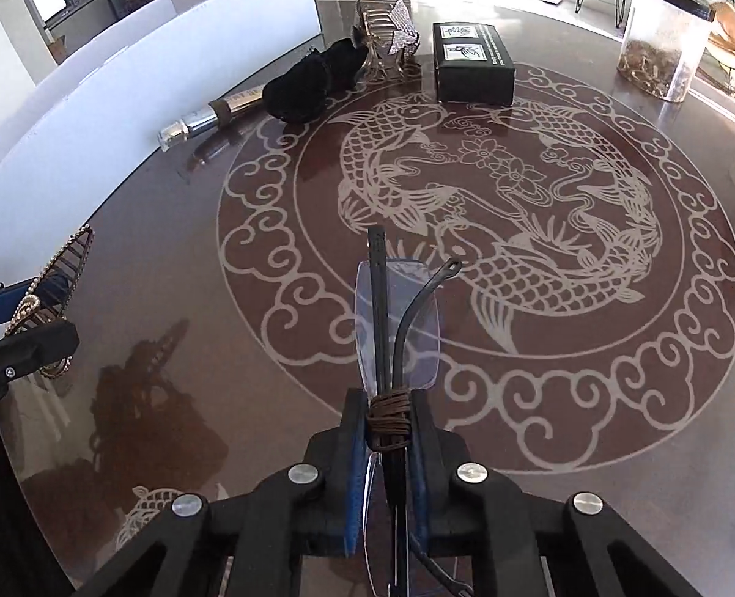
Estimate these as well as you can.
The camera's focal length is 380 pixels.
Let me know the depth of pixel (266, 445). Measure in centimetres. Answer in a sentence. Its depth is about 16 cm.
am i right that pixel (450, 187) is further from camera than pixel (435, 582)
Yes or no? Yes
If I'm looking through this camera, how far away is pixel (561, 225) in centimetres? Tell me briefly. Maybe 20 cm.
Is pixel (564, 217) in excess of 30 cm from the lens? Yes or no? No
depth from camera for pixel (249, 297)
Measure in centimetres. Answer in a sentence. It's about 21 cm away.
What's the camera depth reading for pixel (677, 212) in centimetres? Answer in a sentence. I'd say 19 cm.
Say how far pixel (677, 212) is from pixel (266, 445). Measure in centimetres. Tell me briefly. 29 cm
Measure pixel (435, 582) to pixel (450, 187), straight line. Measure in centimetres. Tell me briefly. Looks like 21 cm.
